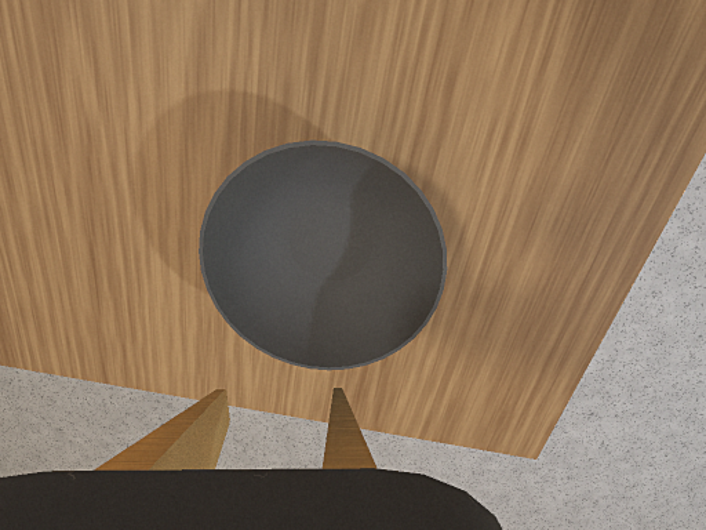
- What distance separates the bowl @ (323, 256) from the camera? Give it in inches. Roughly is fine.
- The camera is 13 inches from the bowl @ (323, 256).
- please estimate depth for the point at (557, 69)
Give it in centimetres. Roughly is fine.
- 26 centimetres from the camera.
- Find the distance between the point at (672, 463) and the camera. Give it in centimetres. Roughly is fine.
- About 134 centimetres from the camera.
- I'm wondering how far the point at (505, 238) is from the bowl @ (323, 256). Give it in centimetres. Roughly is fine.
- Looks like 16 centimetres.
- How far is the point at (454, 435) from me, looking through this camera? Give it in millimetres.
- About 412 millimetres.
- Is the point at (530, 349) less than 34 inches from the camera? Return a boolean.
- True
